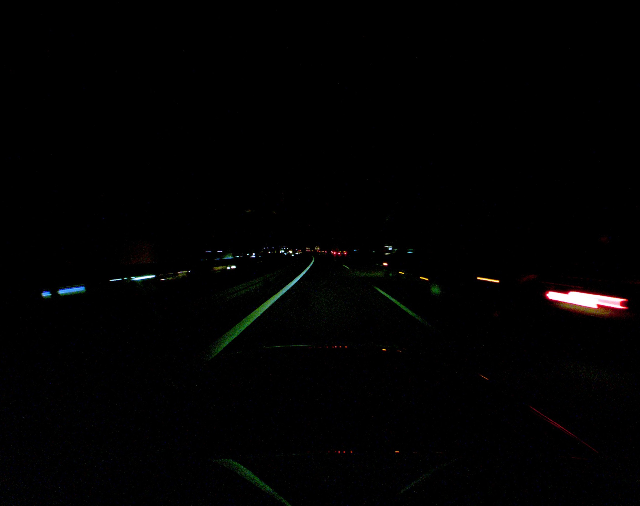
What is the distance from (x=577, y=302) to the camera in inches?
114

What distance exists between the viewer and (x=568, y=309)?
9.51 feet

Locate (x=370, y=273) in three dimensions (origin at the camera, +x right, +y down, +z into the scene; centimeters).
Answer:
(318, 150, 1654)

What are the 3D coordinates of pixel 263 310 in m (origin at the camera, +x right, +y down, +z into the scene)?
(-1.64, 1.57, 6.45)

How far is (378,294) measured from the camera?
8.62 m

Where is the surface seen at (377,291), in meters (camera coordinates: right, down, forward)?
(2.00, 1.51, 9.08)

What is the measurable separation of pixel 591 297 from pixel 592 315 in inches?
18.0

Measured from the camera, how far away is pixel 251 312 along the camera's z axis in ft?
20.3

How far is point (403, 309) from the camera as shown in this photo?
20.3 ft

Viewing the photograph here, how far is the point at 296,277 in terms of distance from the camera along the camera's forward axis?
49.7 ft

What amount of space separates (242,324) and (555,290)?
528cm

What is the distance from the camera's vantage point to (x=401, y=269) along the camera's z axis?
9246mm

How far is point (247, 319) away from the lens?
18.4ft

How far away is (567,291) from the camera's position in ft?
9.55
